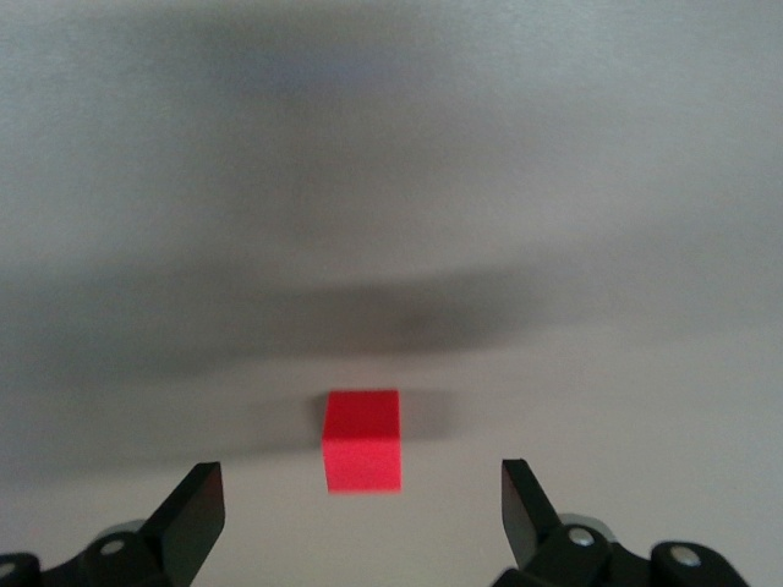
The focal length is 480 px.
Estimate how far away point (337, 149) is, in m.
0.181
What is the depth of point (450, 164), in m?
0.183
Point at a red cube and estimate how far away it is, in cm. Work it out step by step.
Pixel: (360, 440)
Endpoints: (361, 391), (361, 491)
Span in pixels = 491 - 391 = 100 px
True span: about 4.6 cm
Distance from the camera = focal length * true span / span in pixels = 480 * 4.6 / 100 = 22.1 cm
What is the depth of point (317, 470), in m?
0.264
